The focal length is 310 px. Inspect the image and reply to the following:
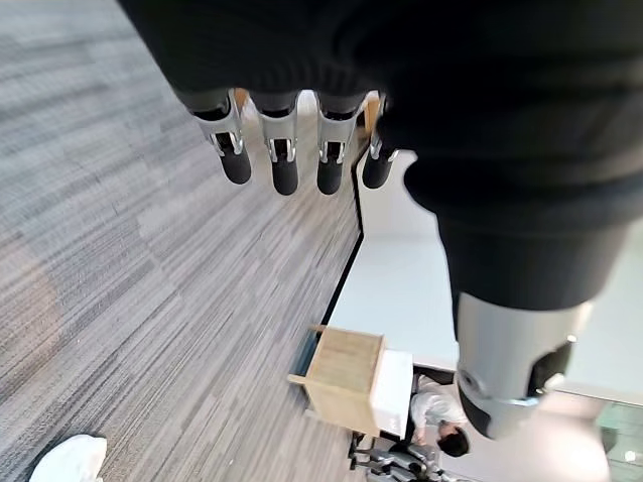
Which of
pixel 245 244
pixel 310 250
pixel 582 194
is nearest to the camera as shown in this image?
pixel 582 194

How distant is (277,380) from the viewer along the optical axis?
4.368 ft

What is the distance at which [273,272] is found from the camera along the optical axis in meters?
1.274

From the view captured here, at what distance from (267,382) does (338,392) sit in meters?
0.311

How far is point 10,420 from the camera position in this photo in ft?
1.811

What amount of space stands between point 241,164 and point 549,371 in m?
0.149

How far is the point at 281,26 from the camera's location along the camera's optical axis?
0.064 meters

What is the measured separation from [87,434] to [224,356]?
16.17 inches

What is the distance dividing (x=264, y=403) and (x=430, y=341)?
2.776ft

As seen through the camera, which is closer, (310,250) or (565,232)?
(565,232)

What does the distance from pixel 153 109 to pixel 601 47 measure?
36.80 inches

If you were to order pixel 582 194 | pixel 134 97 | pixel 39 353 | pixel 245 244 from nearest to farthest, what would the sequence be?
pixel 582 194 → pixel 39 353 → pixel 134 97 → pixel 245 244

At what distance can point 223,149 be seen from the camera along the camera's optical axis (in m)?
0.146

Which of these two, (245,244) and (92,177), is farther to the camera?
(245,244)

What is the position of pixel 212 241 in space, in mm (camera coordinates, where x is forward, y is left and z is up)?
(978, 335, -3)

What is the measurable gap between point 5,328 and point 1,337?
16 millimetres

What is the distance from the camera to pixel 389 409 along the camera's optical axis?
4.214 feet

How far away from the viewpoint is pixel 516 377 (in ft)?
0.320

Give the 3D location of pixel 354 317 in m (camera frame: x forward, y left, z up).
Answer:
(1.706, -0.180, -0.420)

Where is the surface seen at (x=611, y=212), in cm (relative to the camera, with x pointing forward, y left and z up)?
(6.4, -6.0, 0.6)

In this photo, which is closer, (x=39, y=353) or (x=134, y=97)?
(x=39, y=353)

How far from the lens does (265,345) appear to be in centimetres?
123.6

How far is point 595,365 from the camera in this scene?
140.0cm
